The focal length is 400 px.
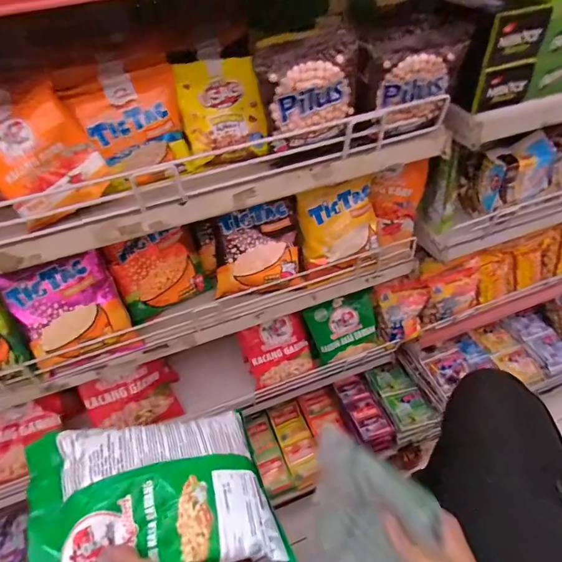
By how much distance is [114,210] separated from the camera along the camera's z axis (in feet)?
1.255

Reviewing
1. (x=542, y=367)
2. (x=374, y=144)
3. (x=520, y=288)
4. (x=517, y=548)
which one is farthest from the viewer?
(x=542, y=367)

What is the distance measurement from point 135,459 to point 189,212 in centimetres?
23.2

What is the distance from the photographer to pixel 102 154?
0.380 m

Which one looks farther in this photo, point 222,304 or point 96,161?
point 222,304

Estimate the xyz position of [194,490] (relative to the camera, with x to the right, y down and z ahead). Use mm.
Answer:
(-72, 174, 331)

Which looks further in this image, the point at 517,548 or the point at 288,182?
the point at 517,548

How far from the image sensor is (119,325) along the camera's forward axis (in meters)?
0.499

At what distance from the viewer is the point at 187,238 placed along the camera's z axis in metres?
0.540

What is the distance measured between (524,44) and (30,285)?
0.599 metres

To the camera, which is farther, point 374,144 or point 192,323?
point 192,323

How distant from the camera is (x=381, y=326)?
2.424 ft

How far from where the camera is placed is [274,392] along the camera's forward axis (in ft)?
2.394

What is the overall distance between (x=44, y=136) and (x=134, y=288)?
217mm

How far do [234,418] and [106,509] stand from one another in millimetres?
147

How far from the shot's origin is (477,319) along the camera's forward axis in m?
0.877

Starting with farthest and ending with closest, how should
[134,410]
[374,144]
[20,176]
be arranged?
[134,410] → [374,144] → [20,176]

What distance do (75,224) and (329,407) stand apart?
27.68 inches

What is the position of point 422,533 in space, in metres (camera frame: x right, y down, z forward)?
(0.108, 0.192, 0.304)

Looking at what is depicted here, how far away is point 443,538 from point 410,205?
1.308 feet

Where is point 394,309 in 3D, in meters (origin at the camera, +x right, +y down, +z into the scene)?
(0.203, 0.052, 0.711)

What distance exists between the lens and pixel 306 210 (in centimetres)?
52.0

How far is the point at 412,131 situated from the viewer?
43.8 cm
